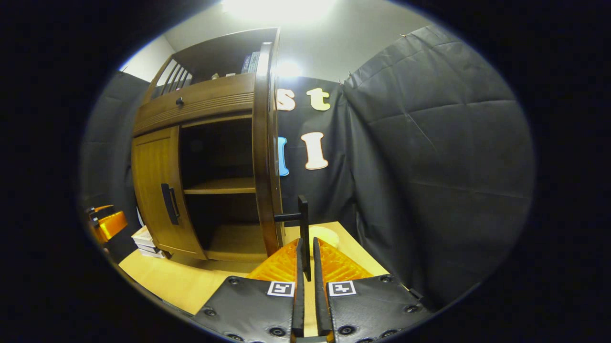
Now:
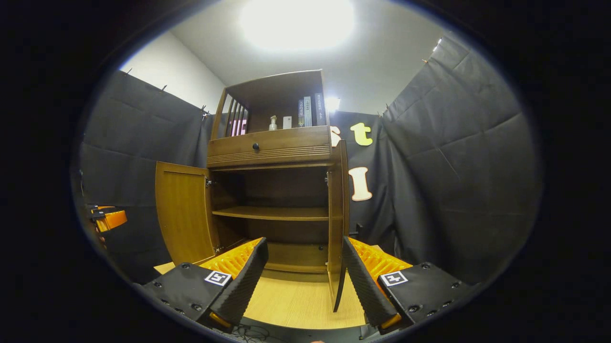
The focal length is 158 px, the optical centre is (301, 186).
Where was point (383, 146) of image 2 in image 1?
[342, 112]
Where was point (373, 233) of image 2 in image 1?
[332, 206]
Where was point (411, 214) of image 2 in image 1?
[374, 186]
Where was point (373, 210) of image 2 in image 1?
[330, 180]
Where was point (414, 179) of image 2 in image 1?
[377, 147]
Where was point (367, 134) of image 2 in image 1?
[325, 99]
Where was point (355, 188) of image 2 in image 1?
[309, 155]
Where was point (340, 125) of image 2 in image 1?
[295, 89]
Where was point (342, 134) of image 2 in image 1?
[297, 98]
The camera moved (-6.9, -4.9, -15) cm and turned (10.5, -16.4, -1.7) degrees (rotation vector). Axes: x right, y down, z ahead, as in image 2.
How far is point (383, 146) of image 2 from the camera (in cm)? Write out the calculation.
In image 1: (342, 112)
Lens distortion: too large to triangulate
Depth by eye: about 119.7 cm
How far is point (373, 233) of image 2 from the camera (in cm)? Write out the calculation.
In image 1: (332, 206)
Lens distortion: too large to triangulate
Depth by eye: about 114.2 cm
